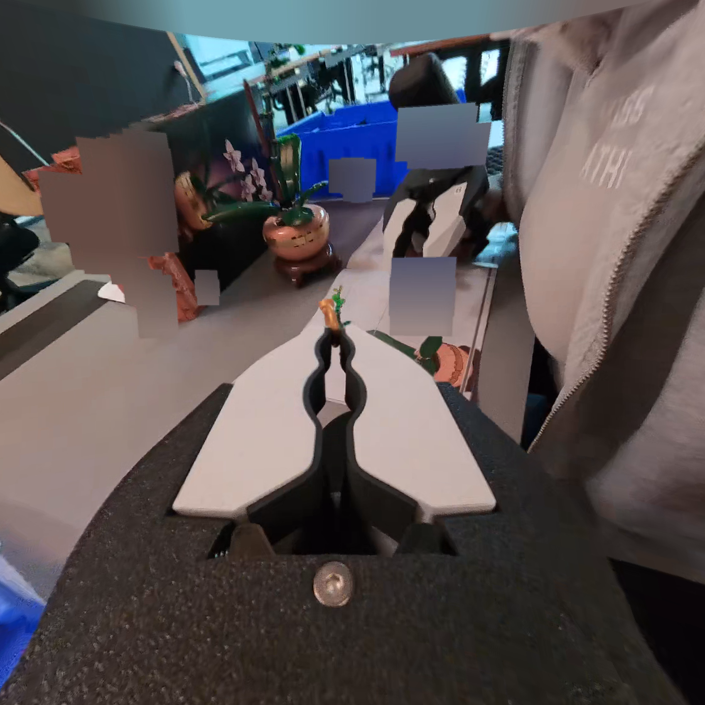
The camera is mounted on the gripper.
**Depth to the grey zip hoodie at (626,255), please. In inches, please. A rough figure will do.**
6 in

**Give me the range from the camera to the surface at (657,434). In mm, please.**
175 mm

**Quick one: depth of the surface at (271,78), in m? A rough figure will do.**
2.43 m

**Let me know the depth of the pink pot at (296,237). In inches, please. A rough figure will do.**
15 in

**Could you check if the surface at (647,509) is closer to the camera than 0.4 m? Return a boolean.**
true

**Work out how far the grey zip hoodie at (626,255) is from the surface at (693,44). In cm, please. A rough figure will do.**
7 cm

